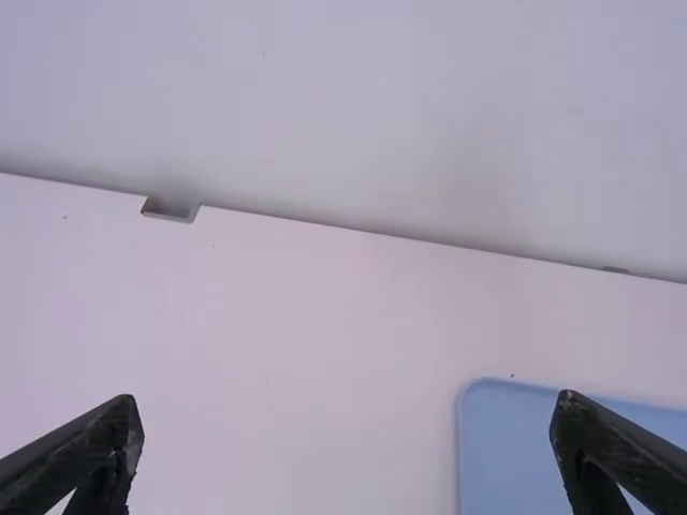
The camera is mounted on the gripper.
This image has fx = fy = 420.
What's the camera's distance to the surface at (199, 315) (m)? Answer in JSON. -> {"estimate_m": 0.431}
quick q: the surface at (330, 107) under 1 meter from the cam? Answer in JSON. -> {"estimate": true}
Of the surface at (312, 132) and the surface at (313, 482), which is a longer way from the camera? Answer in JSON. -> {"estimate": "surface at (312, 132)"}
camera to the surface at (482, 141) distance pls
Give it in m. Answer in JSON. -> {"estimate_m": 0.430}
Along the viewing direction, how far away is the surface at (508, 365) (m)? Answer in JSON. -> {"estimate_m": 0.439}
What's the depth of the surface at (617, 363) in this frame (m)? Answer in JSON. -> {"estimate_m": 0.457}
Roughly how far is the surface at (312, 132) from the surface at (199, 315) in the actual scene (m)? Answer in JSON. -> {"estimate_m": 0.225}
